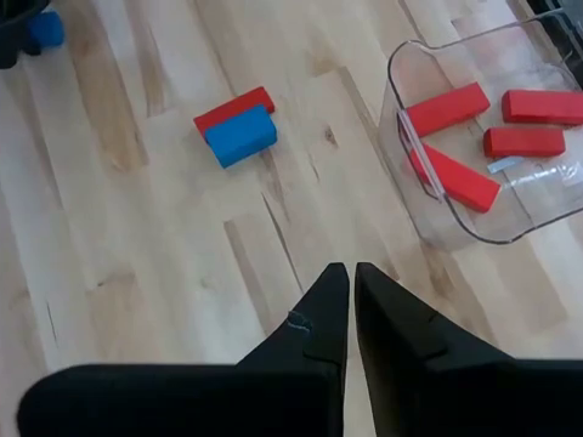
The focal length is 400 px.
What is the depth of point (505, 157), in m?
0.394
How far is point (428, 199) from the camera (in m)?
0.383
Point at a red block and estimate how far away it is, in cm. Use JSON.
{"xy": [458, 105], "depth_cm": 38.9}
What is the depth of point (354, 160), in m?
0.389
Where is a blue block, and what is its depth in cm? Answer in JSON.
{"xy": [239, 137], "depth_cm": 35.8}
